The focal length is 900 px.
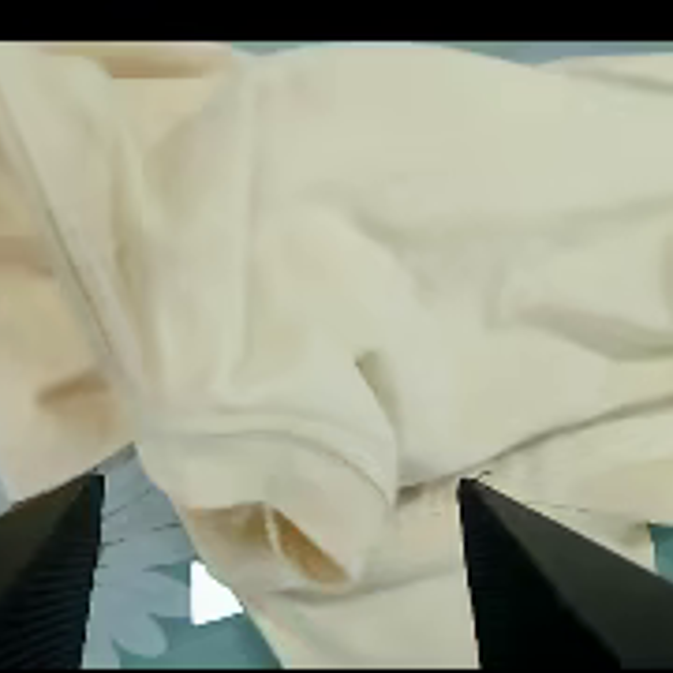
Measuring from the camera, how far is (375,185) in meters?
0.317

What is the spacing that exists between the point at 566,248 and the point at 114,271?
193 millimetres

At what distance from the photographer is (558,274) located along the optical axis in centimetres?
37.4

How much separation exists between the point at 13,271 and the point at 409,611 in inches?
8.41

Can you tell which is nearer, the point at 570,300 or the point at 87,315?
the point at 87,315

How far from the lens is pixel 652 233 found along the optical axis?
1.323ft

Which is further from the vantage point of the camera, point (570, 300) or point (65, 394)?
point (570, 300)

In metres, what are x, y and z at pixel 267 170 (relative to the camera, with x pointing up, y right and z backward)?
(0.054, -0.023, -0.294)

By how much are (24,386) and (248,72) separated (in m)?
0.119

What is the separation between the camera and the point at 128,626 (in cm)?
29.9

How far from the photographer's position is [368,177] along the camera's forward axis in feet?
1.034

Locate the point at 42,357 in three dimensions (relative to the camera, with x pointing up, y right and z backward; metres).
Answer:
(-0.006, -0.088, -0.265)

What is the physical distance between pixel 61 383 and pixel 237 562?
9.2cm

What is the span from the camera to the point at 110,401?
27.9cm

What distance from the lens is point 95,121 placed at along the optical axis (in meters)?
0.259

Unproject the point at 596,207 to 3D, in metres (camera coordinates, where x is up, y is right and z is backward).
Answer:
(0.053, 0.107, -0.378)

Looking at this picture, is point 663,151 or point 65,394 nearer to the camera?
point 65,394

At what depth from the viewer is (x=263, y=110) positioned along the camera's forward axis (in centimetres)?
28.9

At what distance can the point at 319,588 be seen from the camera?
335 mm

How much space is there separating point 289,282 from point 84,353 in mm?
75

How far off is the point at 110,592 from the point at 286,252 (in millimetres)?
128
